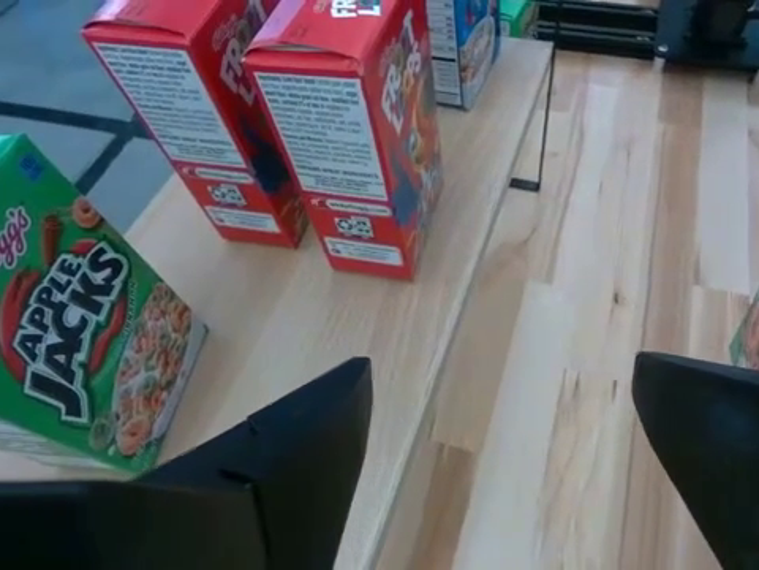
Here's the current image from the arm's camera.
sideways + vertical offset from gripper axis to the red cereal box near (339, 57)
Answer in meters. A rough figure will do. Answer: 0.05 m left; 0.07 m up
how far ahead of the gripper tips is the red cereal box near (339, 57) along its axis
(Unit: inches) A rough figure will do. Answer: 3 in
